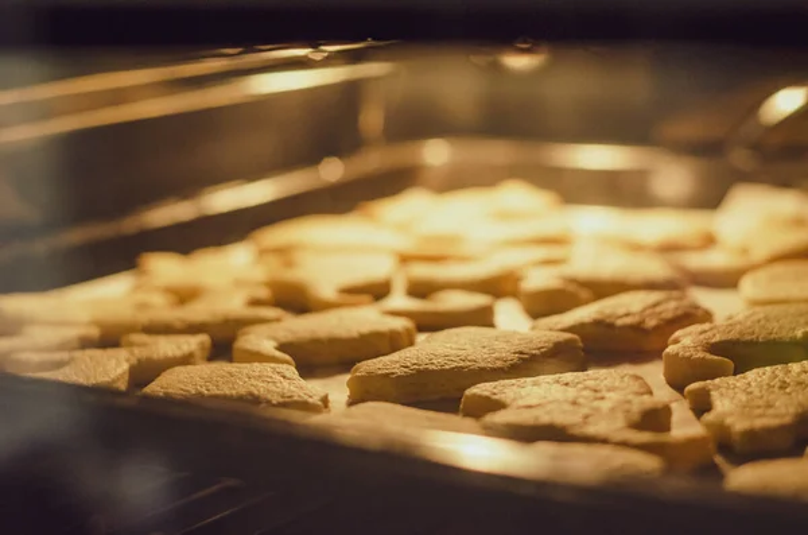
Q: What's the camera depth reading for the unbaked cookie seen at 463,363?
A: 0.417 meters
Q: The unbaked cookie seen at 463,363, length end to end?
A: 0.060 meters
